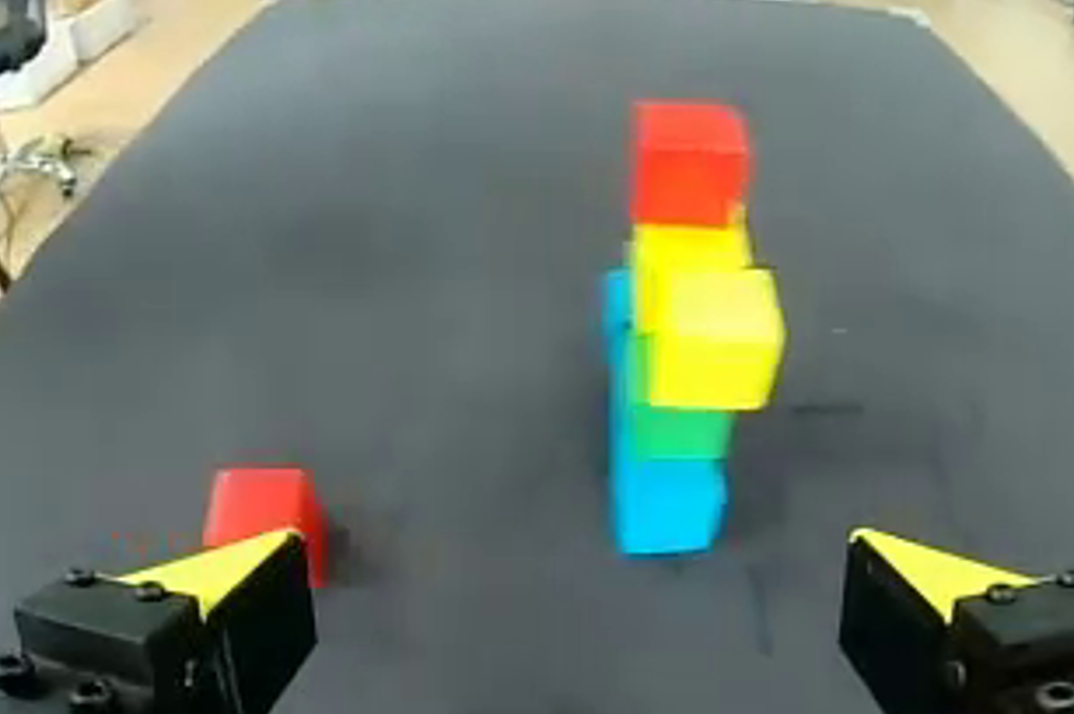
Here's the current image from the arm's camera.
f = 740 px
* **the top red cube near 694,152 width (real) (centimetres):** 3.3
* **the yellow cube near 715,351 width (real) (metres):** 0.036
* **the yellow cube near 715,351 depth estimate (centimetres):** 19.7
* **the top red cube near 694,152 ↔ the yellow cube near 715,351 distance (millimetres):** 60
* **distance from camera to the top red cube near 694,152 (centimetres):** 21.4
